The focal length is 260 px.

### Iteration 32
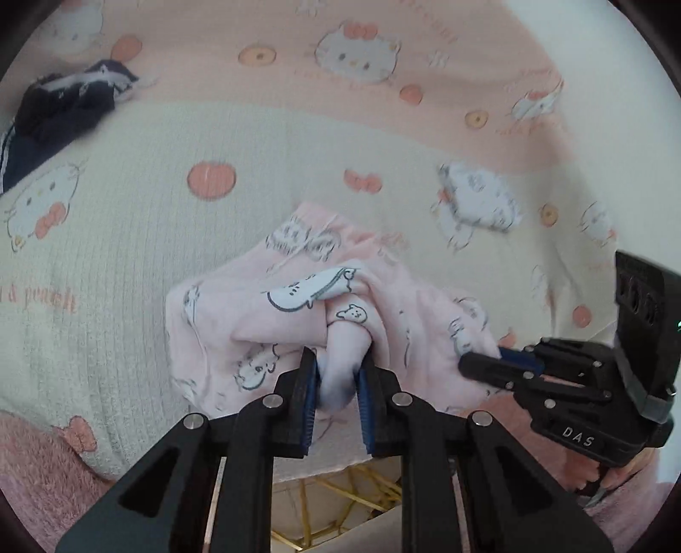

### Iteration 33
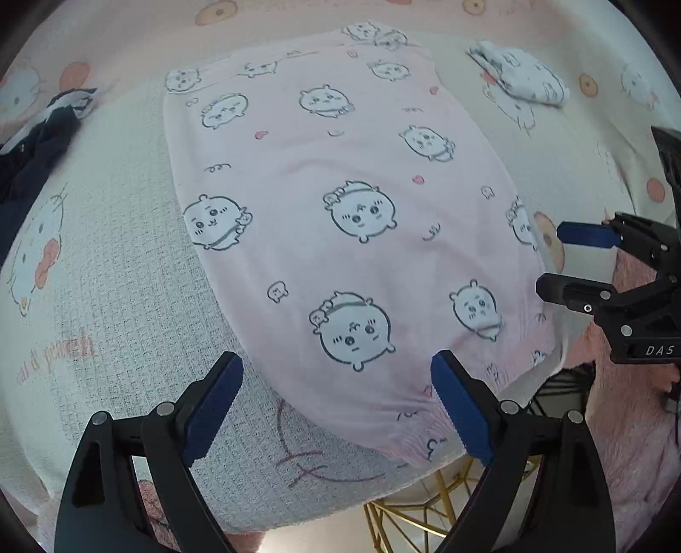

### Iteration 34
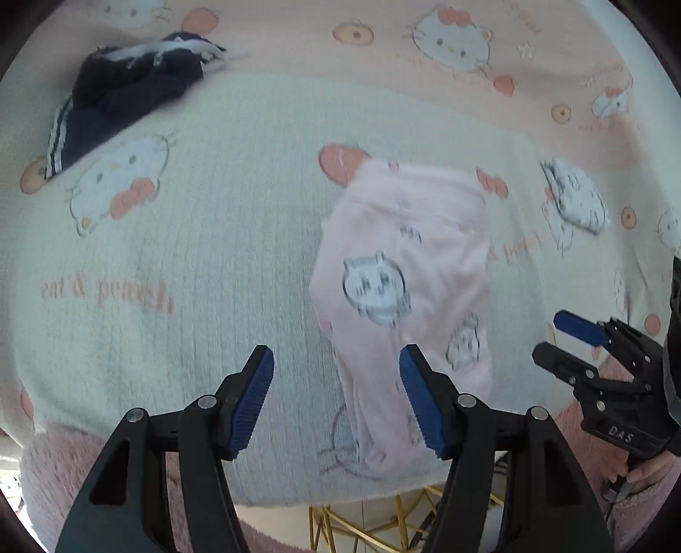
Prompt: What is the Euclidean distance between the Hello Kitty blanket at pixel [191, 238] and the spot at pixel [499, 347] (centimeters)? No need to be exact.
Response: 34 centimetres.

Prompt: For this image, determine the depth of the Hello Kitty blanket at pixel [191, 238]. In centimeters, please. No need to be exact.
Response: 21 centimetres.

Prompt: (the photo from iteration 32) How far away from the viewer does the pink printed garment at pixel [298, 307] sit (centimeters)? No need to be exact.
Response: 12 centimetres.

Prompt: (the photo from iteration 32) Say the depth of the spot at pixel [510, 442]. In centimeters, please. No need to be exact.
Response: 5 centimetres.

